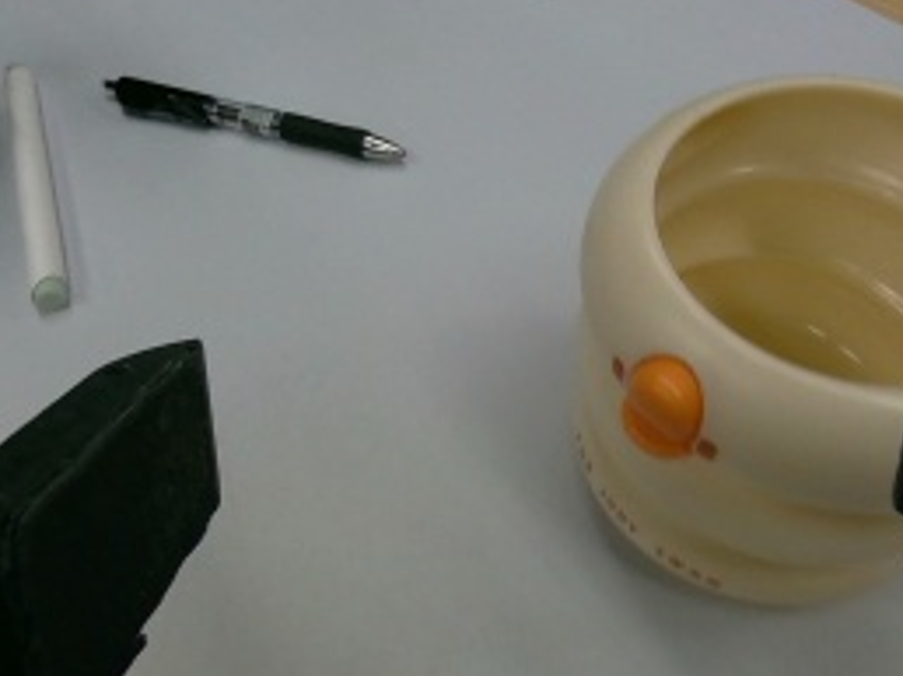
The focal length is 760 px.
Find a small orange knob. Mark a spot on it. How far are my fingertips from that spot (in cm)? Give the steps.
Where the fingertips would meet: pixel (545, 362), depth ≈ 11.2 cm
Small orange knob: pixel (659, 408), depth ≈ 14.0 cm
Forward = object depth − fingertip depth = 14.0 − 11.2 = 2.8 cm
Right of the fingertips ≈ 2.3 cm
Down from the fingertips ≈ 1.0 cm
Distance = √(forward² + right² + down²) = √(2.8² + 2.3² + 1.0²) = 3.8 cm
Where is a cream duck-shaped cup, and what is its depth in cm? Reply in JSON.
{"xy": [827, 222], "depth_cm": 19.3}
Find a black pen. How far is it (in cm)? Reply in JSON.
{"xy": [148, 99], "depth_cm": 32.6}
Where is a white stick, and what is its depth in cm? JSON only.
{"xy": [29, 145], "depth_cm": 31.4}
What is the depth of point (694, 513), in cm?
16.3
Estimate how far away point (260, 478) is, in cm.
23.1
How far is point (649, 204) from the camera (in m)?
0.15
